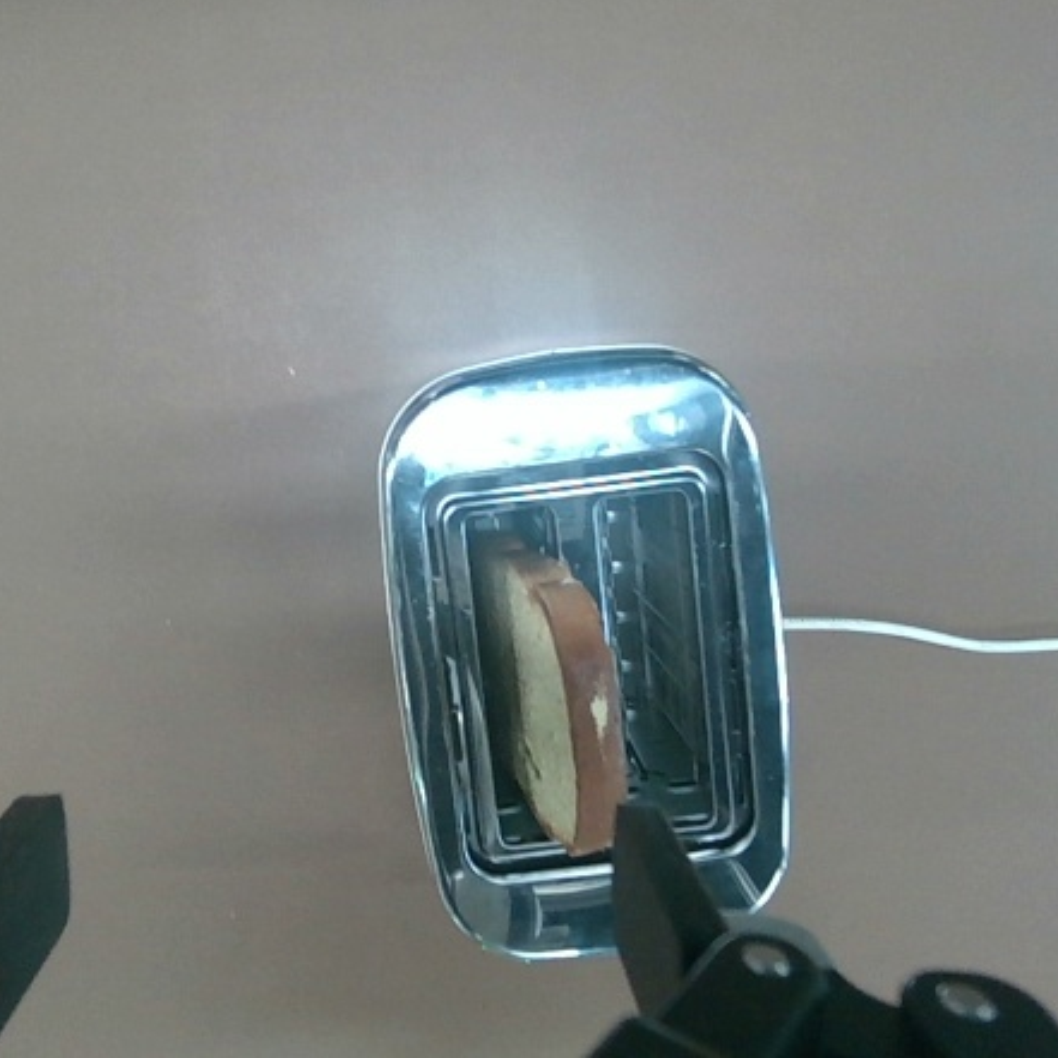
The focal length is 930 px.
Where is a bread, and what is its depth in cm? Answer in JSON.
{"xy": [552, 680], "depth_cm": 32.8}
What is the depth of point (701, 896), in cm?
11.9
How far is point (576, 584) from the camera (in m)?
0.336
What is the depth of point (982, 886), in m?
0.567
